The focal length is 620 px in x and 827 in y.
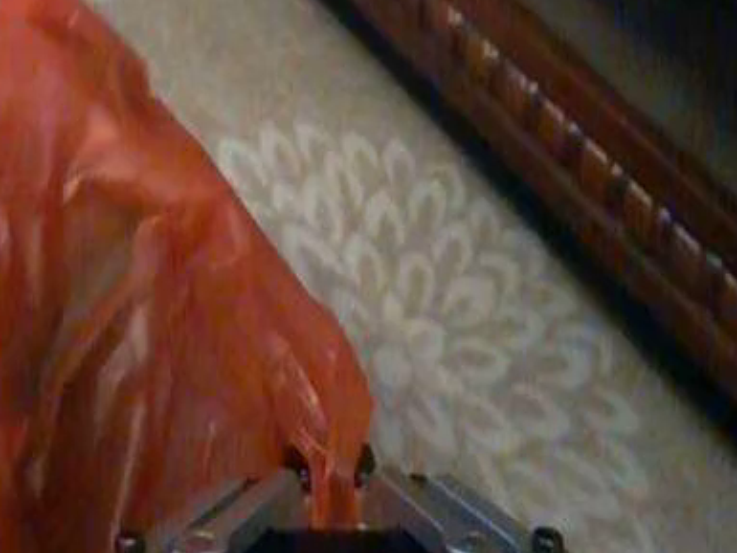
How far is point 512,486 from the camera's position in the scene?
485 millimetres

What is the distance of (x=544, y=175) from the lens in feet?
1.76

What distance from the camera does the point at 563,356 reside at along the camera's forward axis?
0.58 meters

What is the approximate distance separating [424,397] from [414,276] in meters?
0.10

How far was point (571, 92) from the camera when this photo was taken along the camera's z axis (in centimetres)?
51.4

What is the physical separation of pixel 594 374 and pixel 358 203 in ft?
0.78

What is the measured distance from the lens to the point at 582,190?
523mm

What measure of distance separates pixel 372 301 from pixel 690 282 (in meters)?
0.24

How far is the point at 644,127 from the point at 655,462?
207 millimetres

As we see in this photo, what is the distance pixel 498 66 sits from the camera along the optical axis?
0.54 m

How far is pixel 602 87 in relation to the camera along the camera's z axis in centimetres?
50.3

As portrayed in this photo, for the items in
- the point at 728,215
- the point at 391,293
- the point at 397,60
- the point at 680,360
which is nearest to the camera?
the point at 728,215

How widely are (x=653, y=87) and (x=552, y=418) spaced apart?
8.12 inches

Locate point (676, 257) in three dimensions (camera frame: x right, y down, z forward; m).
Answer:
(0.225, -0.011, 0.494)

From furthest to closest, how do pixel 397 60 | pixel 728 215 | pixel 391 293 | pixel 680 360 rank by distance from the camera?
pixel 397 60 > pixel 680 360 > pixel 391 293 > pixel 728 215

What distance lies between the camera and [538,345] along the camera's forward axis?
1.883 ft

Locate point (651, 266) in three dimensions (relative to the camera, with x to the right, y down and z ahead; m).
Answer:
(0.212, -0.006, 0.505)

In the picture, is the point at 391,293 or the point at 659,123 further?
the point at 391,293

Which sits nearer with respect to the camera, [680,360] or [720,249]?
[720,249]

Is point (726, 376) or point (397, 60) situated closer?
point (726, 376)

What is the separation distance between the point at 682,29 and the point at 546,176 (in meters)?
0.12

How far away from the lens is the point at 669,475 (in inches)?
21.41

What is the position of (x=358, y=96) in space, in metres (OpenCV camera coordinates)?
(-0.013, -0.147, 0.679)
